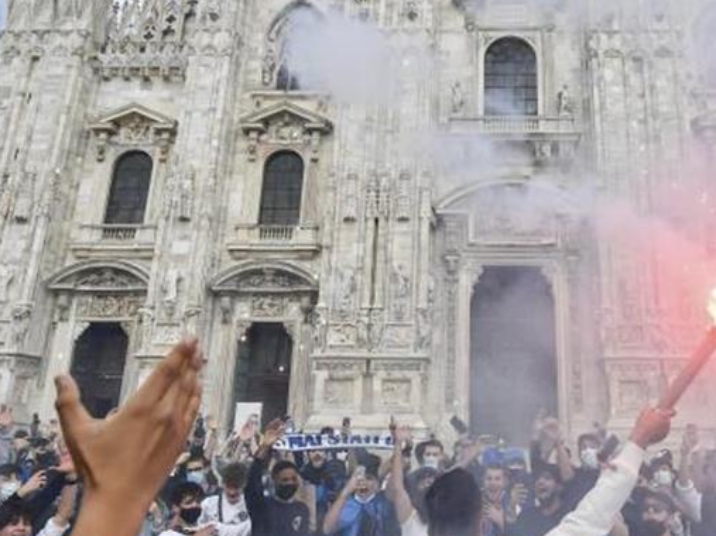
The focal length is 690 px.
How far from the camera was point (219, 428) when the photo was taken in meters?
17.3

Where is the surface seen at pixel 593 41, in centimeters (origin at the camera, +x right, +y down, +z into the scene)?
(616, -594, 1696)

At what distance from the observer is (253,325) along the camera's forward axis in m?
18.3

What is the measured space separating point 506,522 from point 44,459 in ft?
15.3

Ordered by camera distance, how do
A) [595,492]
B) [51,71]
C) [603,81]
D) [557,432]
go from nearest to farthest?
[595,492] → [557,432] → [603,81] → [51,71]

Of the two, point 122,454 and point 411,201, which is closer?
point 122,454

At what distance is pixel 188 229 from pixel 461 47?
8716 mm

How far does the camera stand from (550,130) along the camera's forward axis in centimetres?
1733

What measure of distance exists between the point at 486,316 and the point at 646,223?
461 cm

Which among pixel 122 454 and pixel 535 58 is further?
pixel 535 58

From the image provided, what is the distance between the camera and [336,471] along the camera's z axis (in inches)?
326

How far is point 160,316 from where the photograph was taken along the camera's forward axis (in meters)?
17.6

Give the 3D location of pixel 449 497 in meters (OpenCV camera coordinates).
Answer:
(0.37, 0.89, 2.75)

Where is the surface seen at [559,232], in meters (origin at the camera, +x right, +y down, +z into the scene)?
(5.09, -0.90, 16.78)

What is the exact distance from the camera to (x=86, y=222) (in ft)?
65.3

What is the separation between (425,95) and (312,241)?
4784 millimetres

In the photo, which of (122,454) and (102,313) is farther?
(102,313)

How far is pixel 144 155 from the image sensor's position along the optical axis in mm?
20381

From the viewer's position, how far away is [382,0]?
1847 centimetres

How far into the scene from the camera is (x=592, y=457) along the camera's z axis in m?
8.63

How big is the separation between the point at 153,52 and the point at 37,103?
3.21 meters

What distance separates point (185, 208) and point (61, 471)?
1292 cm

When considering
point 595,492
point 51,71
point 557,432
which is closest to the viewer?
point 595,492
